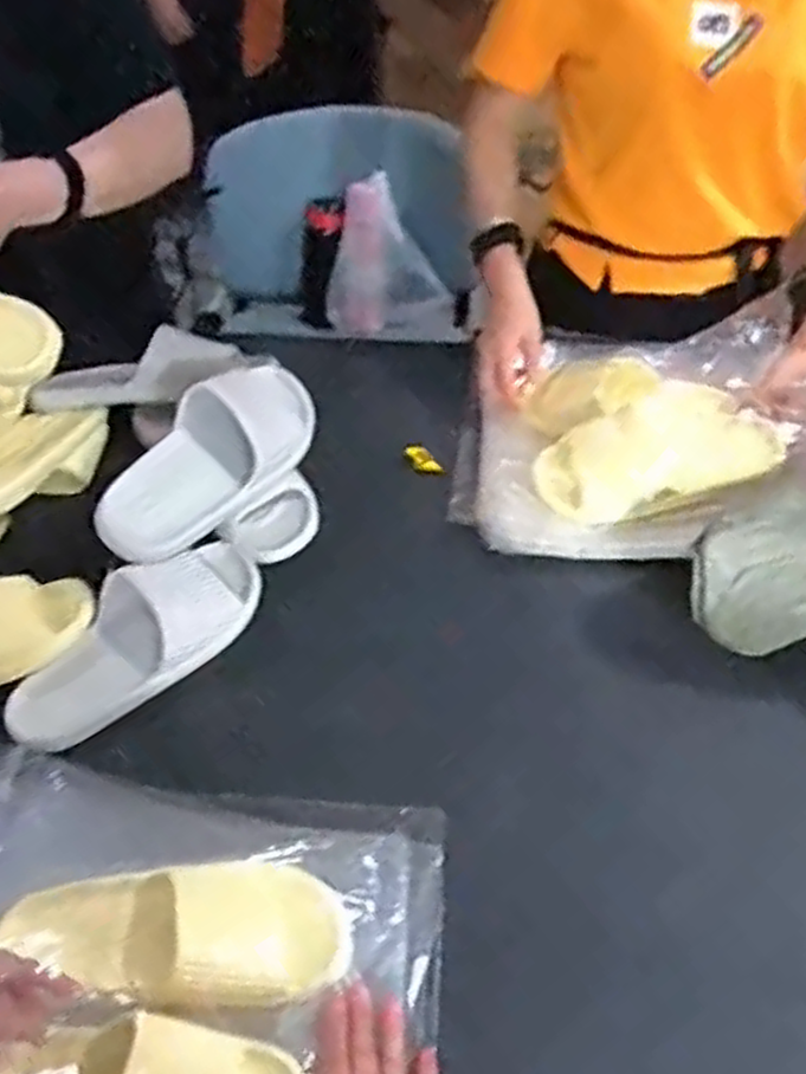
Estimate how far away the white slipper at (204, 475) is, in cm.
89.7
